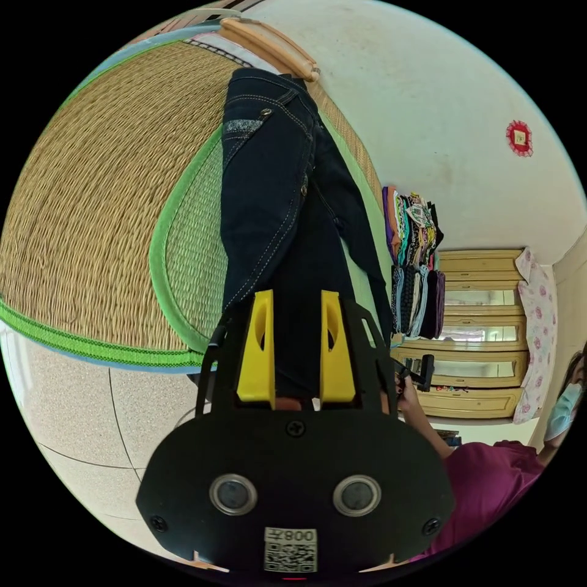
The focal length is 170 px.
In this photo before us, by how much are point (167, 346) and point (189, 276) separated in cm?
7.8

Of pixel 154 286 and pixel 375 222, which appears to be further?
pixel 375 222

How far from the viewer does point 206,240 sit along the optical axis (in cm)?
18.1

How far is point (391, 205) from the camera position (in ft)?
3.493

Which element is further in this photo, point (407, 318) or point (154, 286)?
point (407, 318)

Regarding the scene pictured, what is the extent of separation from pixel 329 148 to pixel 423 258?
3.645ft

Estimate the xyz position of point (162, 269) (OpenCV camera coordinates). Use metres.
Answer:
(-0.137, -0.030, 0.143)

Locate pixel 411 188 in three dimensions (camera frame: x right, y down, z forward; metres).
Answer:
(0.941, -0.903, 1.060)

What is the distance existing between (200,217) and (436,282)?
1350 millimetres

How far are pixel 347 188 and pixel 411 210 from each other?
0.903 meters

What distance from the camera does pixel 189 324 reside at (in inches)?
6.35

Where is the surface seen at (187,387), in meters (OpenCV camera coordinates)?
(-0.539, 0.437, 0.679)

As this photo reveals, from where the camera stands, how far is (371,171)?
889 millimetres

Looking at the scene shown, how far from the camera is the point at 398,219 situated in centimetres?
103.8

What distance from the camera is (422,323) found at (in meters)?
1.063

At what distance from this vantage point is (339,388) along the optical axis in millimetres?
65

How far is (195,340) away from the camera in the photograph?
166 mm

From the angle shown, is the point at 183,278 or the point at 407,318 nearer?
the point at 183,278

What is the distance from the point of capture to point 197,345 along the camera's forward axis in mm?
166

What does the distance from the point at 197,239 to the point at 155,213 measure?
0.060 m

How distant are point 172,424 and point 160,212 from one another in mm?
975
